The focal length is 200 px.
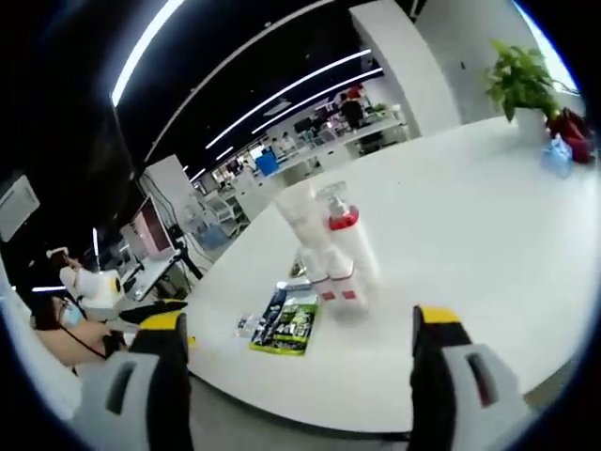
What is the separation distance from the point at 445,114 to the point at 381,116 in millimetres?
1596

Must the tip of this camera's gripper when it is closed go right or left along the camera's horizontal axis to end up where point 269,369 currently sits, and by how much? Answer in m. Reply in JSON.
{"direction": "left", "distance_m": 0.053}

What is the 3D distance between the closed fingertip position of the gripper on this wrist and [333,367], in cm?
14.1

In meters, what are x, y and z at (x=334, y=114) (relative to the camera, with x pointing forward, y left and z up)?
(4.242, -0.878, 2.695)

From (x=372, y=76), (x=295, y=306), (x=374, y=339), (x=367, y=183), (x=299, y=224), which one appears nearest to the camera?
(x=374, y=339)

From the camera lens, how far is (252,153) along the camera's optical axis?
4960 mm

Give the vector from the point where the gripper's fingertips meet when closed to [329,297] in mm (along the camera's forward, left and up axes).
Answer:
(114, -28, -40)

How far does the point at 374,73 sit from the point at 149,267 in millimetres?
5833

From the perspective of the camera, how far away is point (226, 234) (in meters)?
3.526

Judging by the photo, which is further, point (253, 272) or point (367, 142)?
point (367, 142)

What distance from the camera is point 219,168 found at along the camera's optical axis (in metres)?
5.005

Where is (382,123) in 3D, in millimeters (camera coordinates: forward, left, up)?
(2491, -1257, 1510)

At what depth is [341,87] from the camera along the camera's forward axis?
4.311 metres

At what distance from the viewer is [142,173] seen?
3.350 meters

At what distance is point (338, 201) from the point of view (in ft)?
0.771

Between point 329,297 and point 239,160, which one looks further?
point 239,160

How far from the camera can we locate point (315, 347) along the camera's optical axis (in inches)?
9.20

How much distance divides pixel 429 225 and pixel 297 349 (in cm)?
32.1

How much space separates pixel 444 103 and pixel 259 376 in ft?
9.778

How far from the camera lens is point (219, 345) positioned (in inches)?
12.31

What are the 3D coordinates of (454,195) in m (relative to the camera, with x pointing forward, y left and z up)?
(0.340, -0.353, 0.064)

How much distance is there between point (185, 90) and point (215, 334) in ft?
11.027

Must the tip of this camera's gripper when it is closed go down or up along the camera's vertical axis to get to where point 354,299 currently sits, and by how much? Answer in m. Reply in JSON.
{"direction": "down", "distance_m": 0.039}

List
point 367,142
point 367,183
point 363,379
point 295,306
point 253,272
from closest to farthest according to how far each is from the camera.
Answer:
1. point 363,379
2. point 295,306
3. point 253,272
4. point 367,183
5. point 367,142

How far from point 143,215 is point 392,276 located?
90.0 cm

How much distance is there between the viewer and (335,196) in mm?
233

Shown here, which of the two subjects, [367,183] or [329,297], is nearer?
[329,297]
